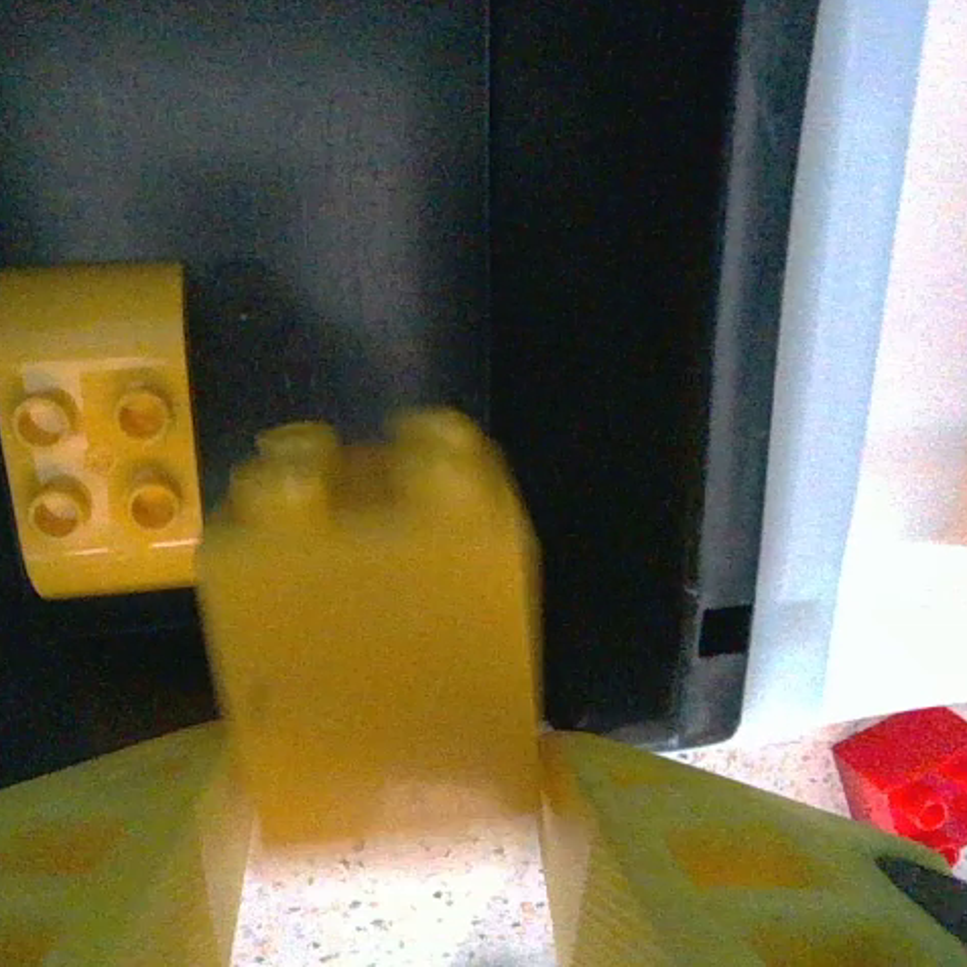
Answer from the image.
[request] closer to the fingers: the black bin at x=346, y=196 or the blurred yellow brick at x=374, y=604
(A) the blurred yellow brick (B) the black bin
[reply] A
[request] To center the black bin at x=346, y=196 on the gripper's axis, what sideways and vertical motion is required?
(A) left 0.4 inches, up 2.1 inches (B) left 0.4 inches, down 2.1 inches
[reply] A
